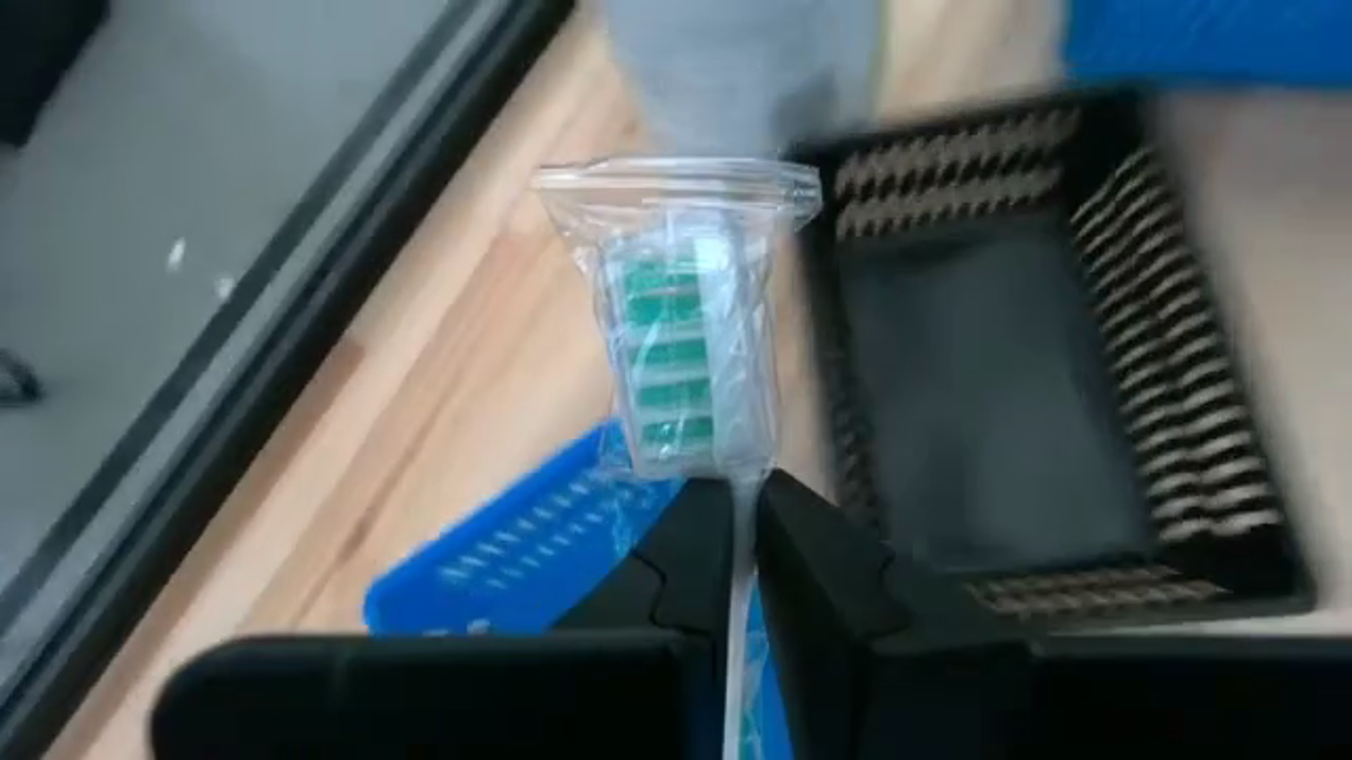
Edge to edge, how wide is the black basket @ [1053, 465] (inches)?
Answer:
4.4 in
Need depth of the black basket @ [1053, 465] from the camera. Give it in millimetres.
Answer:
223 mm
